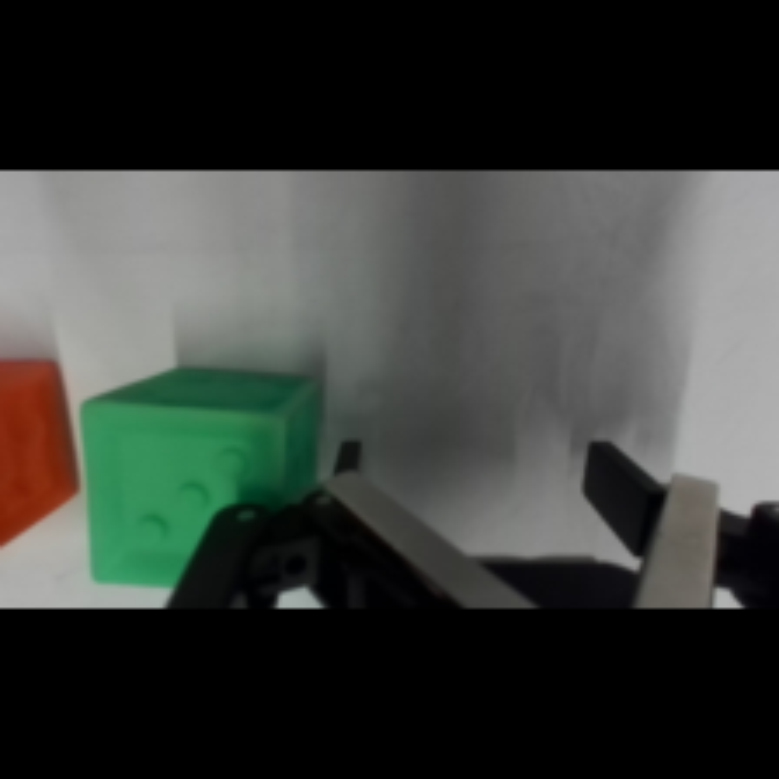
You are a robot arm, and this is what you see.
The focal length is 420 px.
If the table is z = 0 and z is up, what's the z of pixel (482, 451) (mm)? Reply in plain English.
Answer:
Its height is 0 mm.
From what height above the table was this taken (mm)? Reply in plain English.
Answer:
The camera is at 151 mm.
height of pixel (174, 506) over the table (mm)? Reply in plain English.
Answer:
It's 43 mm up.
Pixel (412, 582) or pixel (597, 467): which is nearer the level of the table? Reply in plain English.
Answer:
Pixel (597, 467) is lower.
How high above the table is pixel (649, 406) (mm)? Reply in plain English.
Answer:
Its height is 0 mm.
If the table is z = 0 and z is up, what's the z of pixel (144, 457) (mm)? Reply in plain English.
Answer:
It's 42 mm up.
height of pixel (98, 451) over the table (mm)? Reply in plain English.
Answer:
Its height is 42 mm.
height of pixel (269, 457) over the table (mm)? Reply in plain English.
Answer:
It's 43 mm up.
